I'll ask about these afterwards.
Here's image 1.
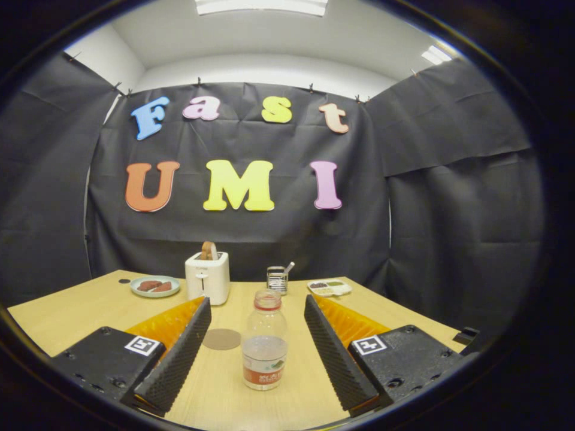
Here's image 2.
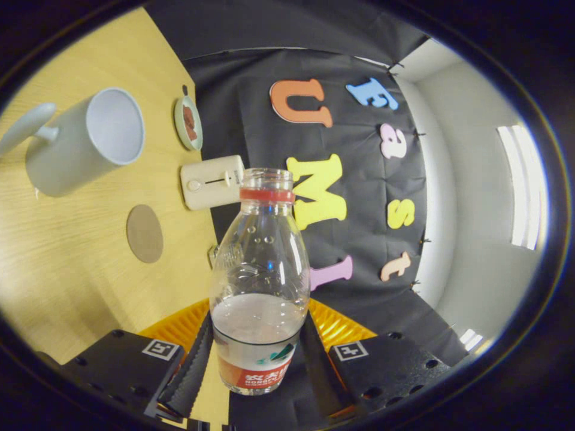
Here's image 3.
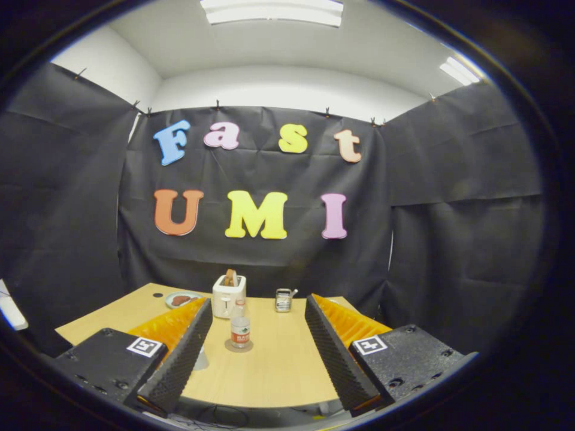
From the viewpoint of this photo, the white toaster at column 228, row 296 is 66 cm away.
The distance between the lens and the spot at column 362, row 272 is 116 cm.
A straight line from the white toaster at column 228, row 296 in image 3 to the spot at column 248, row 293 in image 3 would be 40 cm long.
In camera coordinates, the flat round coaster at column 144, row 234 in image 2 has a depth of 24 cm.
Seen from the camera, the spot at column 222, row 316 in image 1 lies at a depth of 44 cm.
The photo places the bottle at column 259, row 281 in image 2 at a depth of 9 cm.
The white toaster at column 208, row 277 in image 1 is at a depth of 49 cm.
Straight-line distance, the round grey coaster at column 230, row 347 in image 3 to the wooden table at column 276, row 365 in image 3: 17 cm.
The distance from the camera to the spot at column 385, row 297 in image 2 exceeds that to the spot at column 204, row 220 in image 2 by 67 cm.
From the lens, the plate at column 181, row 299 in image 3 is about 73 cm away.
